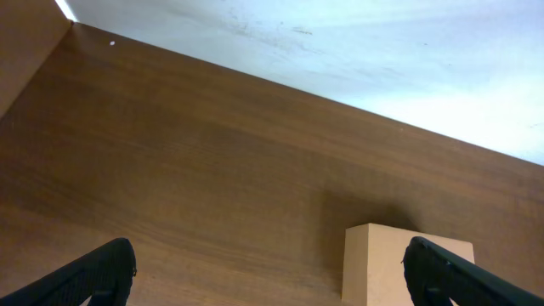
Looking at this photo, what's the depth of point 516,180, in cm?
roughly 67.8 cm

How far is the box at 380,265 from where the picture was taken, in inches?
roughly 17.7 in

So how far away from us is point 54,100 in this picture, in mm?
roughly 580 mm

